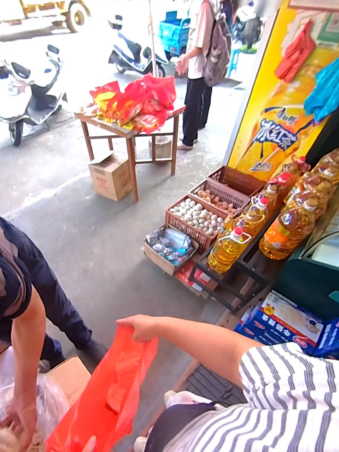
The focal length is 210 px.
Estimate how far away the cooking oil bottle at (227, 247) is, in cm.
125.7
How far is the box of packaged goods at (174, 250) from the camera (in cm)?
170.6
